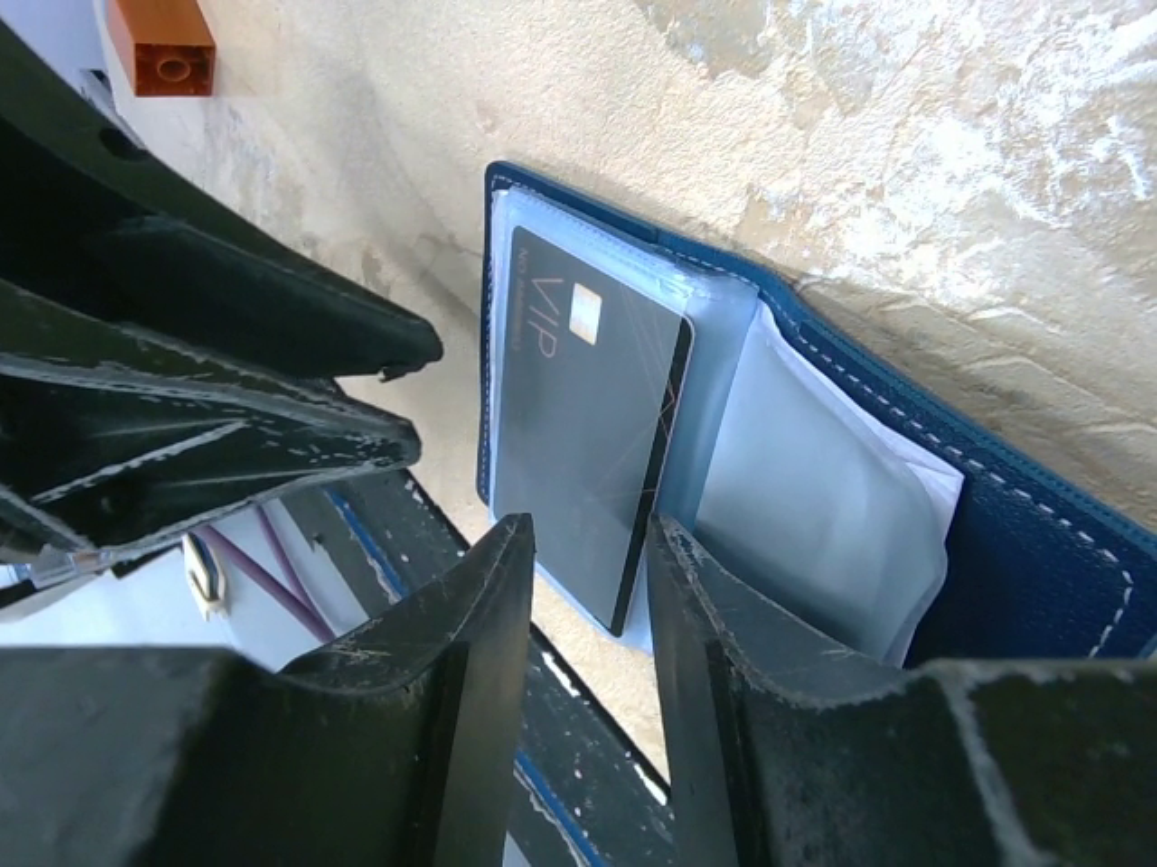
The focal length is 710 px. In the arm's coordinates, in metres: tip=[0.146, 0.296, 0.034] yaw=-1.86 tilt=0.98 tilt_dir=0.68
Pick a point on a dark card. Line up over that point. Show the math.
Dark card: at (597, 353)
Spot straight below the gripper: (619, 516)
Offset right in the picture ≈ -0.005 m
Offset up in the picture ≈ 0.036 m
Picture right, in the arm's axes = (cos(yaw), sin(yaw)) = (cos(-1.86), sin(-1.86)) = (-0.285, -0.958)
Picture up, in the arm's axes = (-sin(yaw), cos(yaw)) = (0.958, -0.285)
Move = offset right × picture right + offset up × picture up = -0.005 × (-0.285, -0.958) + 0.036 × (0.958, -0.285) = (0.036, -0.005) m
Target = tip + move = (0.146, 0.296) + (0.036, -0.005) = (0.182, 0.291) m
Distance to move = √(0.036² + (-0.005)²) = 0.036 m
Lined up to begin with (within 0.02 m)? 0.036 ≥ 0.02, so no
